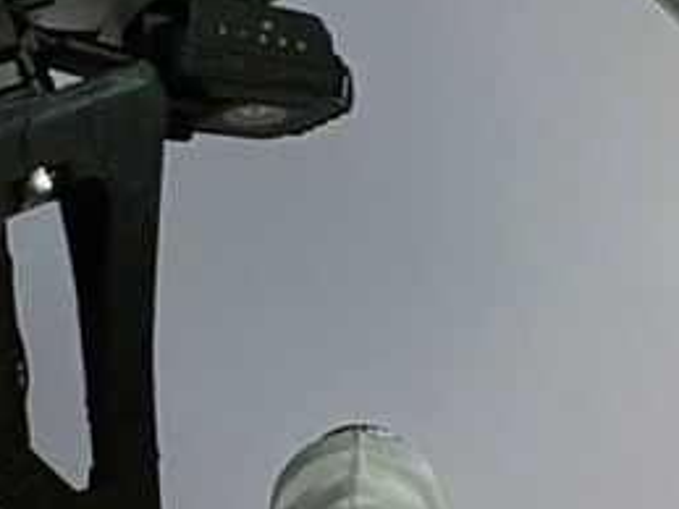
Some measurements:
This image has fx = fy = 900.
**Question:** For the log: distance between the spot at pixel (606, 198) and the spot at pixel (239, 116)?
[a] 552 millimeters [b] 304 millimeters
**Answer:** a

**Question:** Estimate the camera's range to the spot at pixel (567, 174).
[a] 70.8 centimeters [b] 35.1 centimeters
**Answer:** a

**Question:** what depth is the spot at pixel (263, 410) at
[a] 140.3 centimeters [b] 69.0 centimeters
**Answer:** b

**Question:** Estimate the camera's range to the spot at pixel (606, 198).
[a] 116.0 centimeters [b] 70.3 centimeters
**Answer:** b

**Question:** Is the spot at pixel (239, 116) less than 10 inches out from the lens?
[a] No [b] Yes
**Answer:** b

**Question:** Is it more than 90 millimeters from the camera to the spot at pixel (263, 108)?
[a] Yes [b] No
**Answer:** a

